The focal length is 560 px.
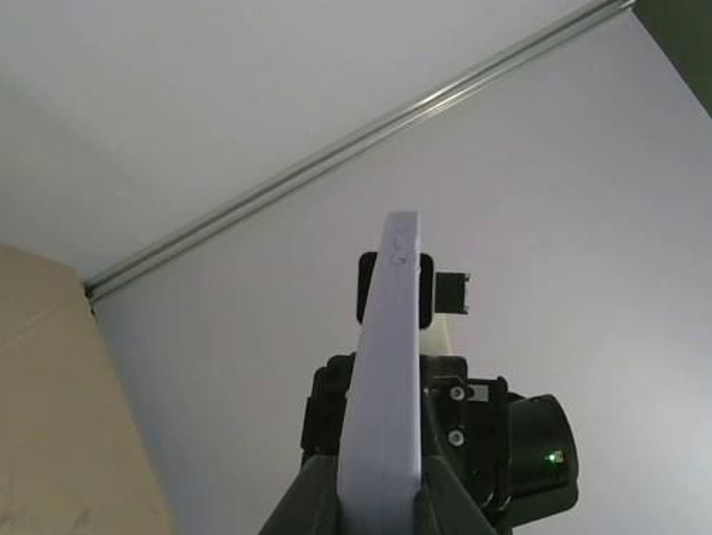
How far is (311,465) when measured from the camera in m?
0.085

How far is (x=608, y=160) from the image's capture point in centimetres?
82.1

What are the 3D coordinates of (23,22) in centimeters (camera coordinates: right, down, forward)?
(-27.5, -20.2, 46.9)

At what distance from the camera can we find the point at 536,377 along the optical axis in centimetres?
76.2

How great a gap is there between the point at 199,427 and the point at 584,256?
615 millimetres

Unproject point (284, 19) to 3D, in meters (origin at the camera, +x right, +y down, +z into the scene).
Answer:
(-0.076, -0.265, 0.605)

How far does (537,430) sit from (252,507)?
22.50 inches

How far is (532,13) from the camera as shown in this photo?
81.5 centimetres

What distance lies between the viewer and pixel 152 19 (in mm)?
526

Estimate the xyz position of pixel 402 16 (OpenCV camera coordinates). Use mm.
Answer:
(58, -306, 688)

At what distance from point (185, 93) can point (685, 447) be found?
76.4 cm

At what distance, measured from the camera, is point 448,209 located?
84.0 centimetres

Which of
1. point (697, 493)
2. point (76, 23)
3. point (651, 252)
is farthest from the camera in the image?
point (651, 252)

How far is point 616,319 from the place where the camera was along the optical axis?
2.508 ft

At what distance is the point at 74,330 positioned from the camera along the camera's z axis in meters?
0.747

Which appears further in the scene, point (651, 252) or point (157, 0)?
point (651, 252)

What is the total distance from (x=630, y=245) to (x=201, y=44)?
0.622 m

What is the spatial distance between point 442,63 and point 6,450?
2.379ft

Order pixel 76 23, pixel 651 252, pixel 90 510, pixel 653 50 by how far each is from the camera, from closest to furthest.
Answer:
pixel 76 23 < pixel 90 510 < pixel 651 252 < pixel 653 50

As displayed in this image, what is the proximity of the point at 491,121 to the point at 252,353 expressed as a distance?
509 millimetres

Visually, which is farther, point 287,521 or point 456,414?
point 456,414

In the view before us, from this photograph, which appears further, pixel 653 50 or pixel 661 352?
pixel 653 50

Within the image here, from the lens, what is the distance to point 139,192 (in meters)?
0.749
